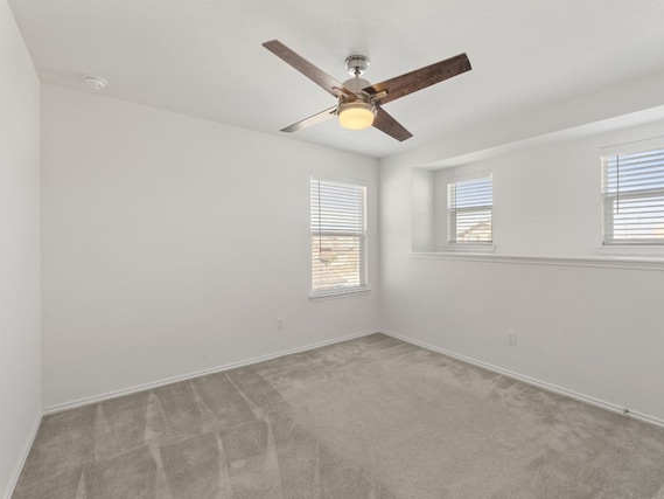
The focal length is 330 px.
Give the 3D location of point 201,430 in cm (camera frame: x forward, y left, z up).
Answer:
(234, 90, -125)

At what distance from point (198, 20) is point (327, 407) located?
8.90 feet

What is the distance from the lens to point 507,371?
128 inches

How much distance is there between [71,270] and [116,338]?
658mm

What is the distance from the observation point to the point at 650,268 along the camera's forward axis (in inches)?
93.5

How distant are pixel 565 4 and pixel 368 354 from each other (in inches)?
133

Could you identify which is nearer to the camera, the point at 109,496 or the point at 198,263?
the point at 109,496

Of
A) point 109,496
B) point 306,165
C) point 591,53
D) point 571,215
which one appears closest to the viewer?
point 109,496

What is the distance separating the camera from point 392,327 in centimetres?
459

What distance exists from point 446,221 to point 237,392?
10.6 feet

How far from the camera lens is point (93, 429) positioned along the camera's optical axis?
2.39 metres

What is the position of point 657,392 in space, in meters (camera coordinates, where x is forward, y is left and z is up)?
(2.34, -2.35, -1.03)

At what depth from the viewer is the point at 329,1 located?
5.60 ft

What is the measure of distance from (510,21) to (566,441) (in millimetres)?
2579

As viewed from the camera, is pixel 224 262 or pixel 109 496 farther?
pixel 224 262

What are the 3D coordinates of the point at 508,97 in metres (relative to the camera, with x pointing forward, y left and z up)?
(2.76, -1.48, 1.27)

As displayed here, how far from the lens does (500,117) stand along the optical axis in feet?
10.5

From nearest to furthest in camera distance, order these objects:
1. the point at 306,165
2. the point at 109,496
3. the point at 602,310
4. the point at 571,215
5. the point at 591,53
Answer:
the point at 109,496 → the point at 591,53 → the point at 602,310 → the point at 571,215 → the point at 306,165

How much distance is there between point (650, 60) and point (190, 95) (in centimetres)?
335

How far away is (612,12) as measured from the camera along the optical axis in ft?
5.70

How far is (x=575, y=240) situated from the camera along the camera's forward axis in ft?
10.3

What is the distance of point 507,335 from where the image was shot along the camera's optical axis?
328 centimetres

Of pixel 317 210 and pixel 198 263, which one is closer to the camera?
pixel 198 263
